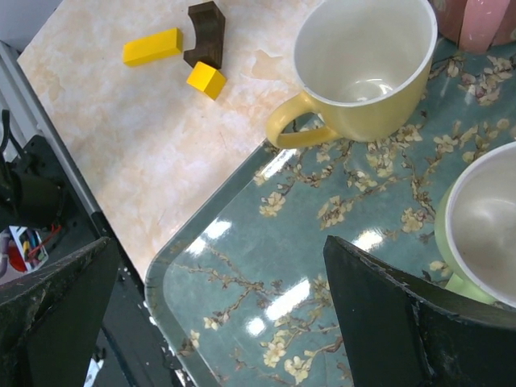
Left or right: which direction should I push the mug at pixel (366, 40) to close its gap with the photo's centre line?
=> left
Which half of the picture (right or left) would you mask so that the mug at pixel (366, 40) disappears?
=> right
